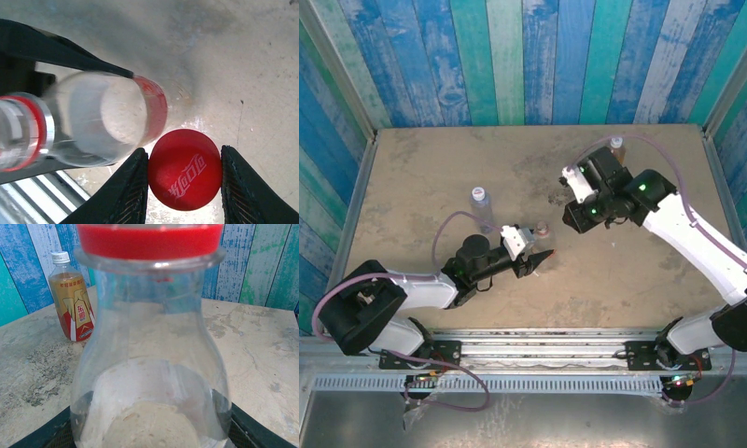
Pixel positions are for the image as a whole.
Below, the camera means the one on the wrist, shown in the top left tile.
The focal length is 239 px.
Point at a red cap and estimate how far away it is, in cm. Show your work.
Location: (185, 169)
Opposite edges: (185, 128), (185, 210)
Size in pixels = 210 − 128 = 82 px
Physical size ≈ 3.1 cm
Depth = focal length × physical size ÷ size in pixels = 239 × 3.1 ÷ 82 = 9.0 cm
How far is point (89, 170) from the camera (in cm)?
33.4
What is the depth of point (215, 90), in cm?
31.1
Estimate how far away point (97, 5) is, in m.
0.347
